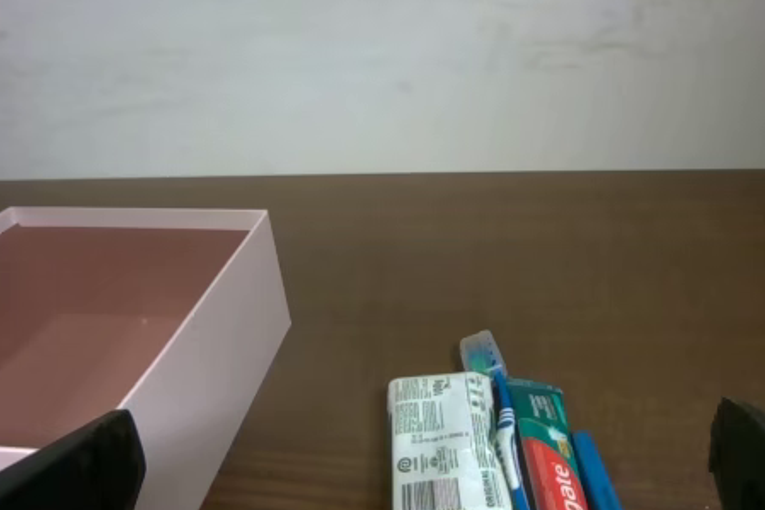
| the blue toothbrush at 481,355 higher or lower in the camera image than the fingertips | Higher |
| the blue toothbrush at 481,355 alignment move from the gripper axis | Right 4.6 cm / down 14.0 cm |
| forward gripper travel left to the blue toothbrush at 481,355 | 21.2 cm |
